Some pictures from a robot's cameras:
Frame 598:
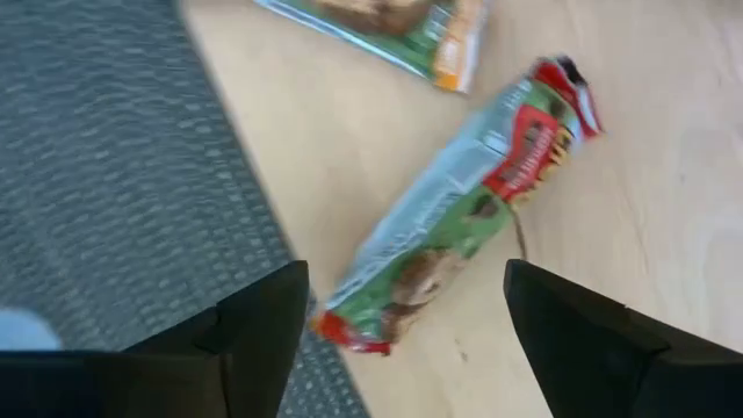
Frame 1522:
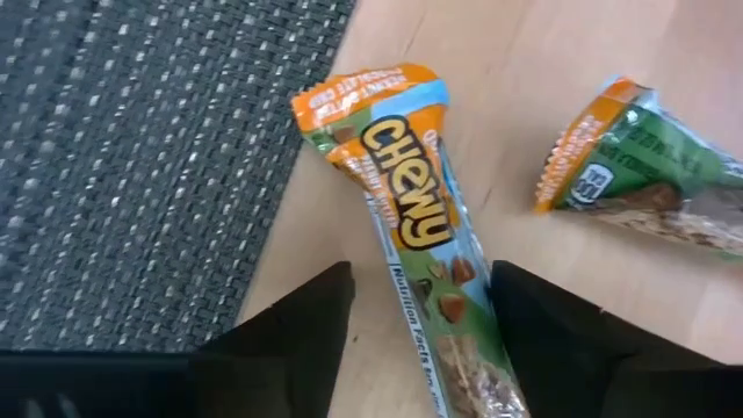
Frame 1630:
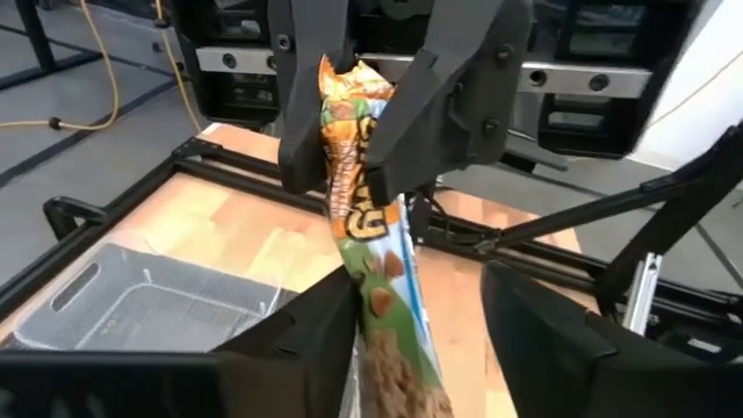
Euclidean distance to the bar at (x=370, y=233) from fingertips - 0.9 inches.
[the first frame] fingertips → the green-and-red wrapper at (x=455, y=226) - 1.2 inches.
